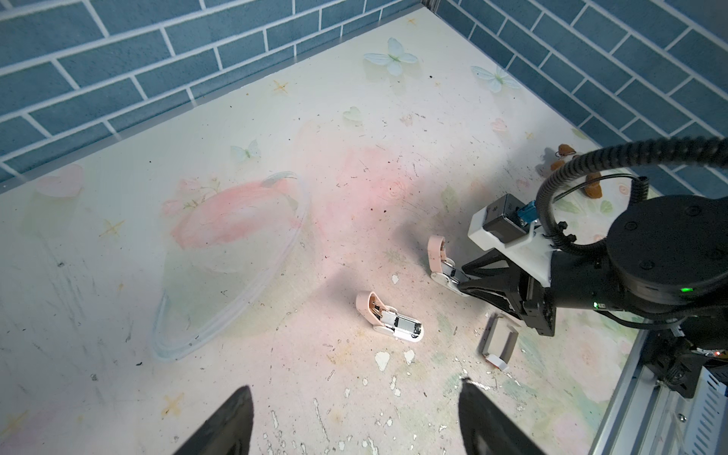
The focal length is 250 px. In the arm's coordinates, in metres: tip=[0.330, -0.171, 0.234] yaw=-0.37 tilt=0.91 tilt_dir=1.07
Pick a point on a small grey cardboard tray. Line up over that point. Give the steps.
Small grey cardboard tray: at (497, 338)
Going straight down, the gripper lands at: (321, 381)
Error right in the image ~ 0.237 m
Error up in the image ~ 0.045 m
Image right, in the arm's axes = (cos(yaw), sin(yaw)) = (cos(-0.37), sin(-0.37)) = (0.932, -0.362)
Image up, in the arm's axes = (-sin(yaw), cos(yaw)) = (0.362, 0.932)
Move = error right * image right + error up * image up = 0.237 * (0.932, -0.362) + 0.045 * (0.362, 0.932) = (0.237, -0.044) m
New position = tip + move = (0.330, -0.171) + (0.237, -0.044) = (0.567, -0.215) m
Length of the move = sqrt(0.237**2 + (-0.044)**2) = 0.241 m
Lined up already (within 0.02 m)? 0.241 >= 0.02, so no
